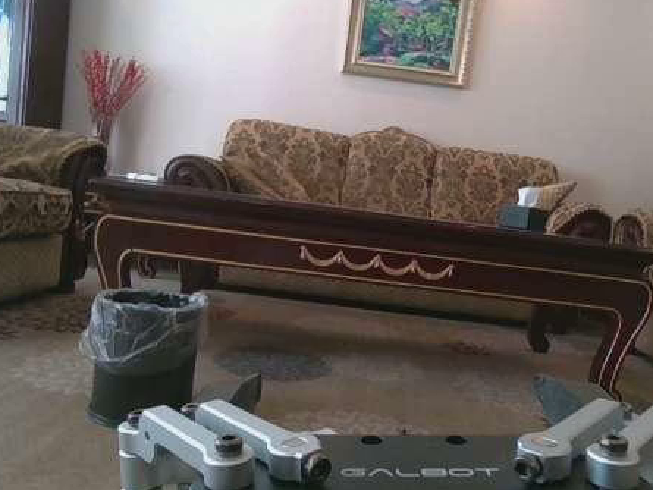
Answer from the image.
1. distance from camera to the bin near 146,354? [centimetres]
119.7 centimetres
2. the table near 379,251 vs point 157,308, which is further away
The table near 379,251
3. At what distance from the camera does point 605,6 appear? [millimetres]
3518 millimetres
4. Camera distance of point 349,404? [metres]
1.498 metres
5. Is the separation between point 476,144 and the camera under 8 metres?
Yes
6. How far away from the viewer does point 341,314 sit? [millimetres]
2632 millimetres
